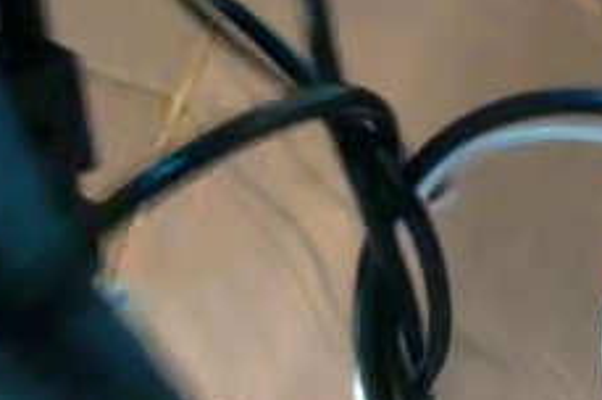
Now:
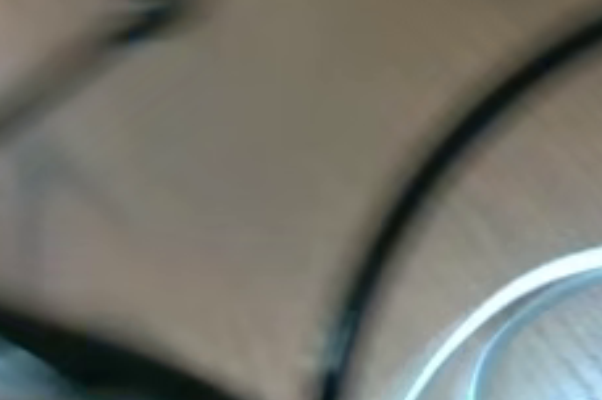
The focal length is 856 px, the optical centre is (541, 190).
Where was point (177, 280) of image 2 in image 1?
[557, 394]
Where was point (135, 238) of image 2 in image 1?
[517, 373]
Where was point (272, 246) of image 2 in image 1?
out of view
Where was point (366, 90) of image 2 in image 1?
out of view
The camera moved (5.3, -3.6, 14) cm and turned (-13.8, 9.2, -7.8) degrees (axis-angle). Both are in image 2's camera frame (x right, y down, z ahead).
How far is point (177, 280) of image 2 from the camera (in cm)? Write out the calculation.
Match in image 1: (557, 394)
Lens distortion: small
Corrected for the turn = (557, 394) rotated by (13.8, -9.2, 7.8) degrees = (406, 176)
Parallax in x = 406 - 177 = 229 px
Pixels from centre = 406 - 541 = -135 px
Depth = (focal length × move right - pixels from centre × move ahead) / parallax = (856 × 5.3 - (-135) × 14) / 229 = (4536.8 - (-1890)) / 229 = 6426.8 / 229 = 28.1 cm
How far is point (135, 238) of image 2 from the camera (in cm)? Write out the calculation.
Match in image 1: (517, 373)
Lens distortion: small
Corrected for the turn = (517, 373) rotated by (13.8, -9.2, 7.8) degrees = (369, 151)
Parallax in x = 369 - 135 = 234 px
Pixels from centre = 369 - 541 = -172 px
Depth = (focal length × move right - pixels from centre × move ahead) / parallax = (856 × 5.3 - (-172) × 14) / 234 = (4536.8 - (-2408)) / 234 = 6944.8 / 234 = 29.7 cm
